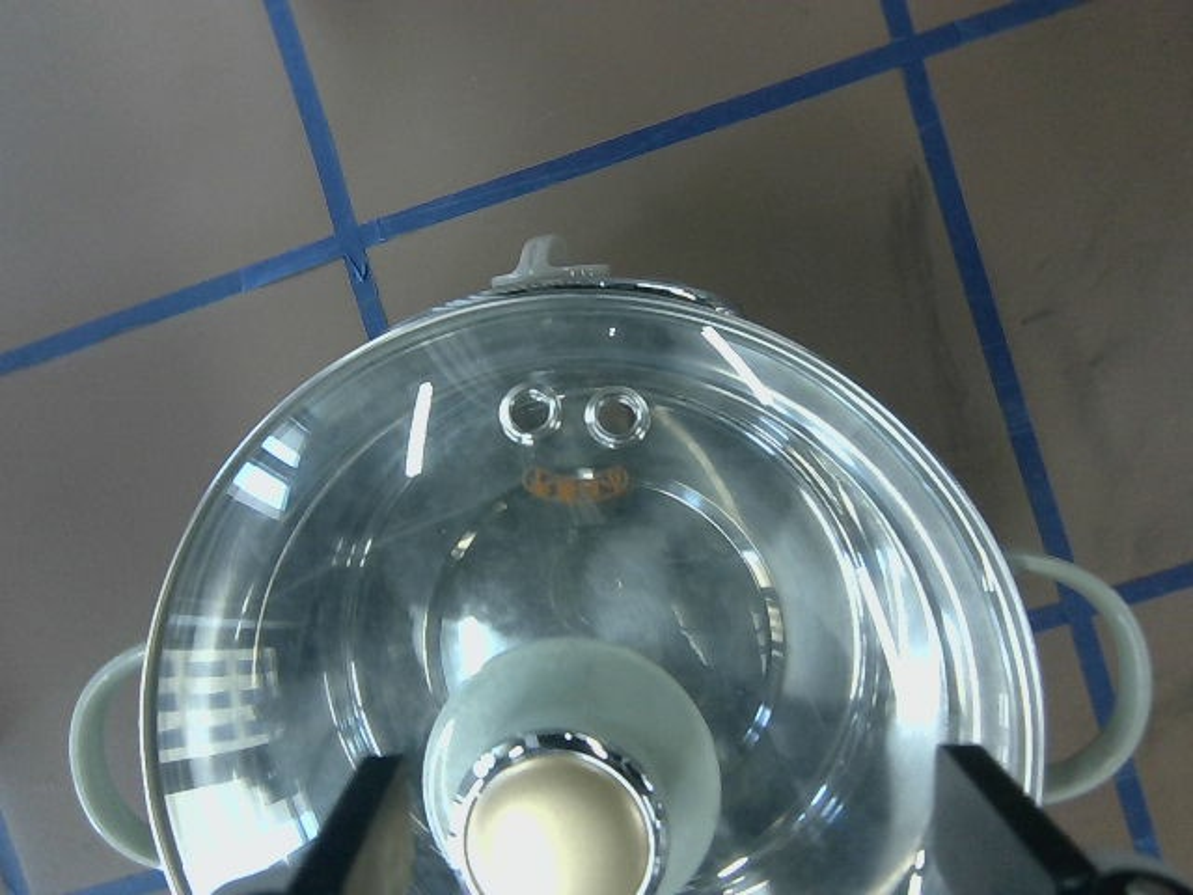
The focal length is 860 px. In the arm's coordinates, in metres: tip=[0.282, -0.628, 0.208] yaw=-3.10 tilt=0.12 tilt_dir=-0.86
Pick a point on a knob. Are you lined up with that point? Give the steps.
Knob: at (562, 828)
Going straight down, the gripper lands at: (667, 715)
Offset right in the picture ≈ -0.020 m
Offset up in the picture ≈ -0.015 m
Picture right, in the arm's axes = (cos(yaw), sin(yaw)) = (cos(-3.10), sin(-3.10)) = (-0.999, -0.042)
Picture up, in the arm's axes = (-sin(yaw), cos(yaw)) = (0.042, -0.999)
Move = offset right × picture right + offset up × picture up = -0.020 × (-0.999, -0.042) + (-0.015) × (0.042, -0.999) = (0.019, 0.016) m
New position = tip + move = (0.282, -0.628) + (0.019, 0.016) = (0.301, -0.612) m
Length of the move = √(0.019² + 0.016²) = 0.025 m
Lined up (within 0.02 m)? 0.025 ≥ 0.02, so no
